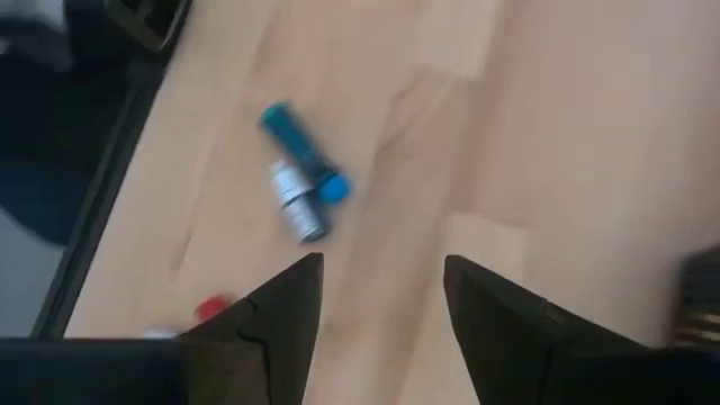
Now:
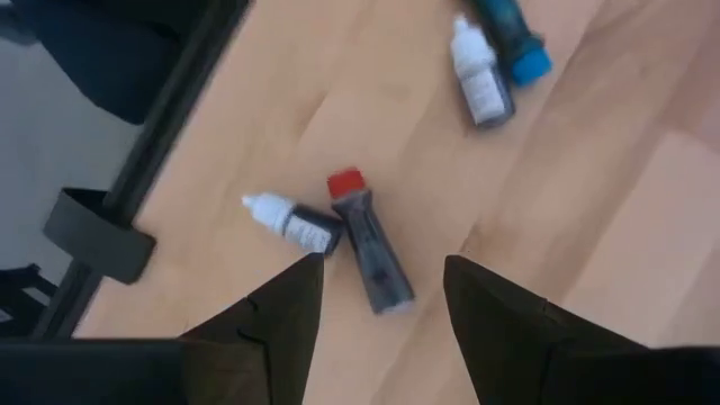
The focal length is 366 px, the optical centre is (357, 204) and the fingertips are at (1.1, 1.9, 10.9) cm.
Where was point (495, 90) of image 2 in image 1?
[309, 213]
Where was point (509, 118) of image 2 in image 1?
[328, 230]
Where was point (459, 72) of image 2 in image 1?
[282, 202]
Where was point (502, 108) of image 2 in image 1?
[315, 226]
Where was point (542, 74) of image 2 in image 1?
[342, 196]
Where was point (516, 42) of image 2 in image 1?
[316, 175]
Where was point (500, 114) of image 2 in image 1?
[314, 231]
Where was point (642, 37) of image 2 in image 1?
[419, 146]
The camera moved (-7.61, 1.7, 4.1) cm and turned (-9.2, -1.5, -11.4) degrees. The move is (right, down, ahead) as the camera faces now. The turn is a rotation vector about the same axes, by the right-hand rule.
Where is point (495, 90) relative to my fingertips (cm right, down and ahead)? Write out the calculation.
In image 1: (309, 213)
Lens distortion: small
With the camera's turn undone = (309, 213) rotated by (9.2, 1.5, 11.4) degrees = (323, 146)
Disparity in x = 323 - 495 = -172 px
Pixels from centre = 323 - 357 = -34 px
Depth = (focal length × move right - pixels from centre × move ahead) / disparity = (366 × (-7.61) - (-34) × 4.1) / (-172) = (-2785.26 - (-139.4)) / (-172) = -2645.86 / (-172) = 15.4 cm
Right of the camera = (x - centre x) × depth / focal length = (495 - 357) × 15.4 / 366 = 5.8 cm
Down from the camera = (y - centre y) × depth / focal length = (90 - 204) × 15.4 / 366 = -4.8 cm
From the fingertips = (right, down, depth) - fingertips = (5.8, -4.8, 15.4) - (1.1, 1.9, 10.9) = (4.7, -6.7, 4.5) cm
Would closing now pinch that exact spot? no
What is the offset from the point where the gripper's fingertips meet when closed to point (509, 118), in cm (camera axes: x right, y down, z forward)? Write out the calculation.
In image 1: (328, 230)
Lens distortion: small
With the camera's turn undone = (328, 230) rotated by (9.2, 1.5, 11.4) degrees = (339, 166)
Disparity in x = 339 - 509 = -170 px
Pixels from centre = 339 - 357 = -18 px
Depth = (focal length × move right - pixels from centre × move ahead) / disparity = (366 × (-7.61) - (-18) × 4.1) / (-170) = (-2785.26 - (-73.8)) / (-170) = -2711.46 / (-170) = 15.9 cm
Right of the camera = (x - centre x) × depth / focal length = (509 - 357) × 15.9 / 366 = 6.6 cm
Down from the camera = (y - centre y) × depth / focal length = (118 - 204) × 15.9 / 366 = -3.7 cm
From the fingertips = (right, down, depth) - fingertips = (6.6, -3.7, 15.9) - (1.1, 1.9, 10.9) = (5.5, -5.6, 5.0) cm
Would closing now pinch that exact spot? no
